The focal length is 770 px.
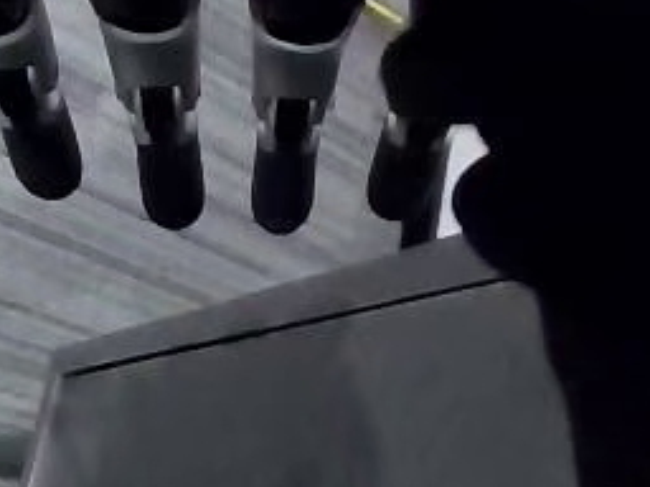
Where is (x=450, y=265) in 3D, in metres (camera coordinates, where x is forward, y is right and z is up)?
(0.194, 0.031, -0.006)

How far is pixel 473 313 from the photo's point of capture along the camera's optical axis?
182 millimetres

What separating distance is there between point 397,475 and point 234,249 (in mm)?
618

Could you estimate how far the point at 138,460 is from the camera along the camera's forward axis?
0.974 ft

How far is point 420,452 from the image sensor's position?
17.8 centimetres

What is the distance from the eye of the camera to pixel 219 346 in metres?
0.276

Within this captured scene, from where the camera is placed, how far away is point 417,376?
0.617 feet

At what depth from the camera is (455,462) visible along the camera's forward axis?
170 mm

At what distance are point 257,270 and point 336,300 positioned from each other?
577mm

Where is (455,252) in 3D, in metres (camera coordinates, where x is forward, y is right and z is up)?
(0.195, 0.033, -0.003)

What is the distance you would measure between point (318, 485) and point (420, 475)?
0.127ft

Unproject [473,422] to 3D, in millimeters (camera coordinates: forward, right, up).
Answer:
(170, 33, -40)

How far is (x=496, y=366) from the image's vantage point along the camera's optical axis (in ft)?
0.558

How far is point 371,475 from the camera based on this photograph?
0.621 ft

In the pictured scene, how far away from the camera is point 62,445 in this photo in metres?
0.364
